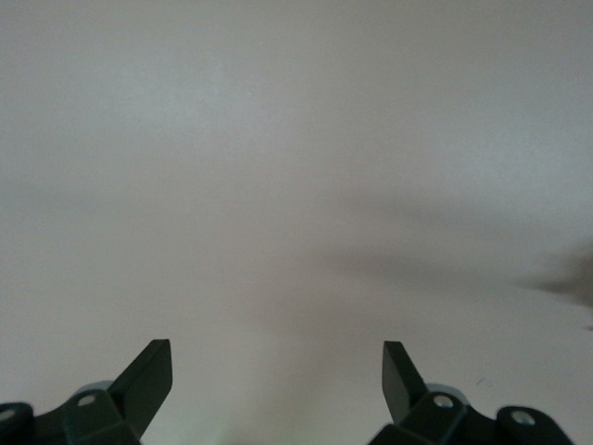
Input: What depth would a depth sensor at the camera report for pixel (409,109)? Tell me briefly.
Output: Roughly 543 mm from the viewpoint.
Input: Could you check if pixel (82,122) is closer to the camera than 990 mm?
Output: yes
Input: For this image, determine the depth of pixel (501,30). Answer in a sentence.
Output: It's roughly 515 mm from the lens.
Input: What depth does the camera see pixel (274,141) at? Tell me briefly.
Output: Close to 560 mm.
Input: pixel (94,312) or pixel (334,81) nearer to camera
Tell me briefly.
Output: Pixel (334,81), I think.
